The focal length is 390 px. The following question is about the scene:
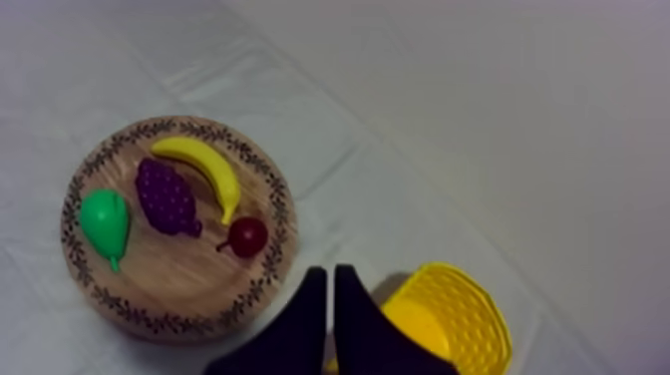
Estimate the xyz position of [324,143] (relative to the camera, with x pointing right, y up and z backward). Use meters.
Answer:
(-0.031, 0.069, -0.581)

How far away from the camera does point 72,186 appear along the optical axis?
400 mm

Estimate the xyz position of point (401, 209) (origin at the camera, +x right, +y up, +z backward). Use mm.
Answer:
(83, -31, -573)

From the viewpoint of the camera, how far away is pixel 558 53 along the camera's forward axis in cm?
42.1

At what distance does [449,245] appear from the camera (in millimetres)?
573

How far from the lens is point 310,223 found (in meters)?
0.509

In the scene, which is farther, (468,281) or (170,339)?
(468,281)

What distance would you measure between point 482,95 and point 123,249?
1.654 ft

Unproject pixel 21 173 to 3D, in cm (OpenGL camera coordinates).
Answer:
(-42.9, 2.1, -38.2)

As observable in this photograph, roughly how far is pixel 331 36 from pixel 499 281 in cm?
47.8

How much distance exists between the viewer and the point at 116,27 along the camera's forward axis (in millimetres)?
542

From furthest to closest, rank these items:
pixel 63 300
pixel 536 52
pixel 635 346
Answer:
pixel 635 346 → pixel 536 52 → pixel 63 300

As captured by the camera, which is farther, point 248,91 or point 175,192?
point 248,91

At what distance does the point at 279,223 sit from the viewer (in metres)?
0.486

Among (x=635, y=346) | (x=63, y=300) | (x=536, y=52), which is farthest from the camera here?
(x=635, y=346)

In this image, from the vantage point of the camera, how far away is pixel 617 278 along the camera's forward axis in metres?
0.509

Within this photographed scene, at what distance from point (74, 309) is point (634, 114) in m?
0.723

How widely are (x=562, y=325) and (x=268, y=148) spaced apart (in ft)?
1.904

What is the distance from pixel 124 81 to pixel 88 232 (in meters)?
0.262

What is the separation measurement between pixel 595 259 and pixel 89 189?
0.737 metres

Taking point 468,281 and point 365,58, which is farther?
point 365,58

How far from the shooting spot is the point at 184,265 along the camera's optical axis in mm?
420

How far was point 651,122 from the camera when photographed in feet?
1.260
